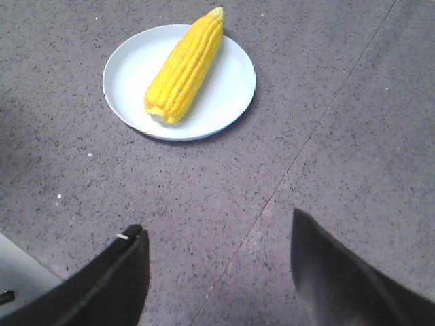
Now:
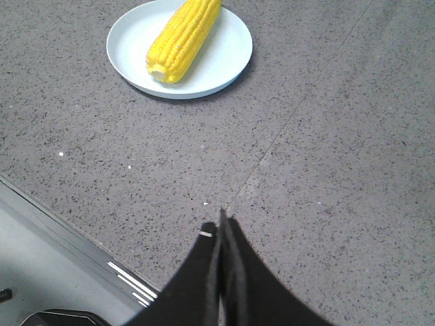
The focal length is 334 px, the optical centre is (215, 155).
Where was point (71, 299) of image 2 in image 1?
hidden
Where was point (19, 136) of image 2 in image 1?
[13, 183]
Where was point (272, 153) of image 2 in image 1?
[276, 201]
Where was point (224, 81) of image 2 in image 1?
[226, 121]
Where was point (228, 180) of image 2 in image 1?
[230, 232]
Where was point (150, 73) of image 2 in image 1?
[148, 113]
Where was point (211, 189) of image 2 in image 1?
[212, 242]
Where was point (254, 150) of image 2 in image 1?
[257, 198]
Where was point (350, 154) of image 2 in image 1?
[356, 202]
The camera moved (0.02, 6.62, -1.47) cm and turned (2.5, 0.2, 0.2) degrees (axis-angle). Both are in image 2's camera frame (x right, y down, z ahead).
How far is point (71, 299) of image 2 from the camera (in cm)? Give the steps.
Match in image 1: hidden, so can't triangulate
Depth by eye: about 103.1 cm
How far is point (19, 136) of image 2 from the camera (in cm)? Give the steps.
Match in image 1: (13, 183)
Lens distortion: small
With the camera's turn undone = (13, 183) rotated by (-2.5, -0.2, -0.2) degrees = (11, 199)
Shift in y = 199 - 136 = 63 px
Pixels from centre = 199 - 155 = 44 px
Depth = (focal length * move down - pixels from centre * move ahead) / shift = (334 * 6.62 - 44 * (-1.47)) / 63 = (2211.08 - (-64.68)) / 63 = 2275.76 / 63 = 36.1 cm
